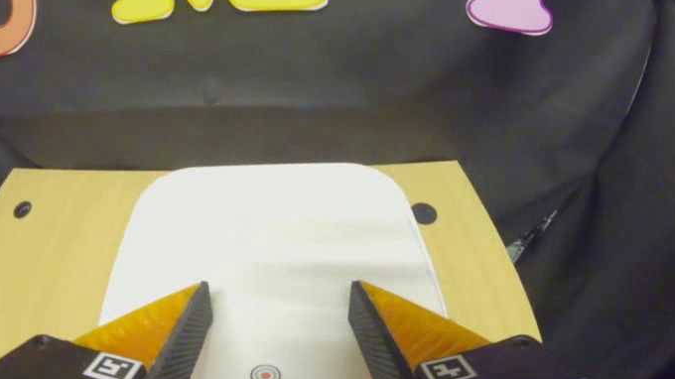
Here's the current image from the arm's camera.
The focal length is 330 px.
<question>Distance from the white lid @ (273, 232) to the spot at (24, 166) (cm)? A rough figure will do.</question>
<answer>86</answer>
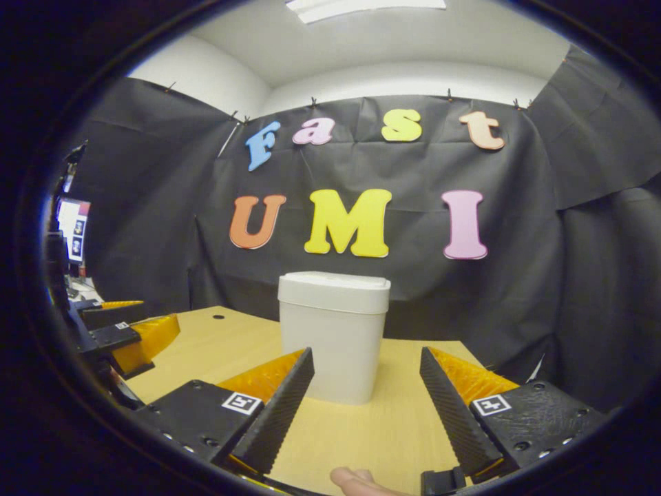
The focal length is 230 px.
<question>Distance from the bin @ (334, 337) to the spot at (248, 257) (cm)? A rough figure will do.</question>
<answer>79</answer>
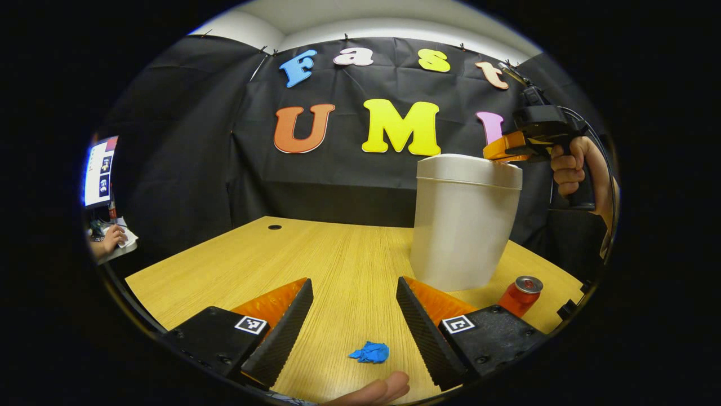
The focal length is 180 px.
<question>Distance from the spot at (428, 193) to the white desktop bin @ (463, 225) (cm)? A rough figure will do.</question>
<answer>9</answer>
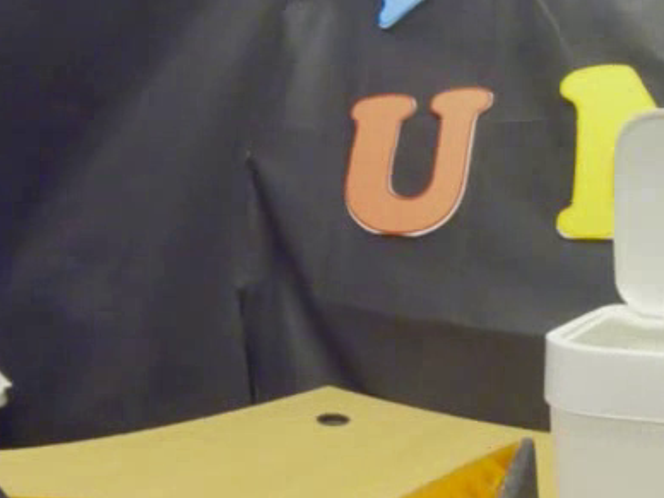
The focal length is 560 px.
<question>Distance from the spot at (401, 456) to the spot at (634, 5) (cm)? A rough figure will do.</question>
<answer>88</answer>
